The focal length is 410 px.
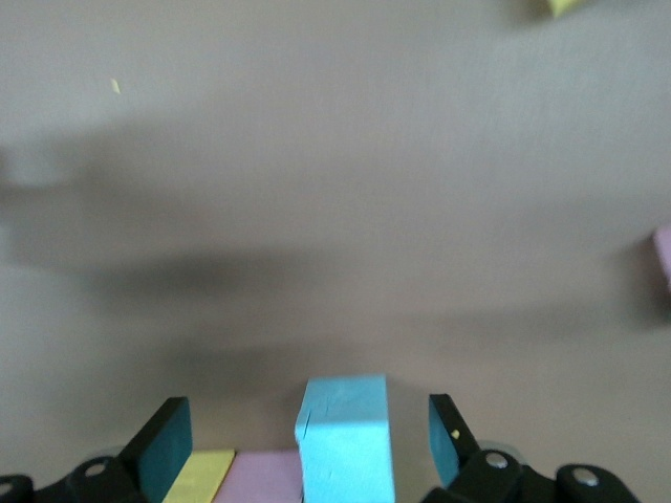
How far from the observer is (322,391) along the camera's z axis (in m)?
0.291

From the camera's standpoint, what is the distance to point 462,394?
11.95 inches

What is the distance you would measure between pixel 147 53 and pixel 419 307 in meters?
0.260

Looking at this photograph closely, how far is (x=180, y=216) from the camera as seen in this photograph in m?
0.297

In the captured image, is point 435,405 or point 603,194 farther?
point 603,194

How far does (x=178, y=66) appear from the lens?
0.907 ft

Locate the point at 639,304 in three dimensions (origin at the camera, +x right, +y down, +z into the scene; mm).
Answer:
(209, 36, 279)

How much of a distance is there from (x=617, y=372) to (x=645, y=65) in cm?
20.8

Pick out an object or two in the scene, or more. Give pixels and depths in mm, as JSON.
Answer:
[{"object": "light blue block", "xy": [345, 441], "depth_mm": 245}]

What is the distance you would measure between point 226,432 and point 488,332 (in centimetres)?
22.0

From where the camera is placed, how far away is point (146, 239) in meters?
0.303

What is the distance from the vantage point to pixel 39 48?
0.929 feet

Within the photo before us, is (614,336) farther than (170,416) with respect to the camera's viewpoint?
Yes

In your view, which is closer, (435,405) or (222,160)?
(435,405)

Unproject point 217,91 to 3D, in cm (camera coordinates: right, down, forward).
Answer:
(-8.3, -11.1, 27.7)

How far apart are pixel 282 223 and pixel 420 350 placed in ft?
0.451

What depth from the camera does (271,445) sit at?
325 mm

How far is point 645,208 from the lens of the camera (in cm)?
26.7
